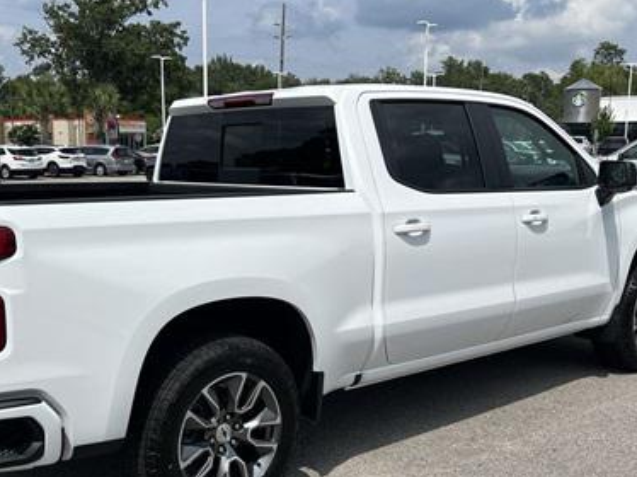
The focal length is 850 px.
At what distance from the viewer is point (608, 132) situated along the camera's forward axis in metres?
71.0

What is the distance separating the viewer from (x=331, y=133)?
4231 millimetres

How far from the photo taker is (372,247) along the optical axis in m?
3.96

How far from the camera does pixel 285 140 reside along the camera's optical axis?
4.50 m

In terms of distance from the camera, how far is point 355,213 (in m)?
3.90

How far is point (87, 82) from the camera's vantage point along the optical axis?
6364 centimetres

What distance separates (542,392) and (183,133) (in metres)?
2.82

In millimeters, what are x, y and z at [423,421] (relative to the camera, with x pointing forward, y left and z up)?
(4975, -606, -1065)

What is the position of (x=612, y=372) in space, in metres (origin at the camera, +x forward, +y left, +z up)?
(6.12, -2.04, -0.94)

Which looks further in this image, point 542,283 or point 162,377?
point 542,283

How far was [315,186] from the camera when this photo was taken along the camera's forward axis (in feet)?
14.1

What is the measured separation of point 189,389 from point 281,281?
61 centimetres

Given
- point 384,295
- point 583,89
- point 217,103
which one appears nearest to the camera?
point 384,295

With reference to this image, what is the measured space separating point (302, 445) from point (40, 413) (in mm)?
1977

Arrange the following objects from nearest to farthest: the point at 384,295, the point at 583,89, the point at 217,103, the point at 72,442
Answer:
the point at 72,442 → the point at 384,295 → the point at 217,103 → the point at 583,89

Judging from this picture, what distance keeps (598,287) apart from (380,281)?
80.6 inches

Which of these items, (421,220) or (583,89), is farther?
(583,89)

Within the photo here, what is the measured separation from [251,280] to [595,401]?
294cm

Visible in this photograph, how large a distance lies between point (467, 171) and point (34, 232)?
2544 millimetres

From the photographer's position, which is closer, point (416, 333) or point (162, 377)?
point (162, 377)

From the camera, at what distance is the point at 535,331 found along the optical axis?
5.08m

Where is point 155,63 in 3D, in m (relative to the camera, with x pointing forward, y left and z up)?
(65.26, 12.43, 13.29)

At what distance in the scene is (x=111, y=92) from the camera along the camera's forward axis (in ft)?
202
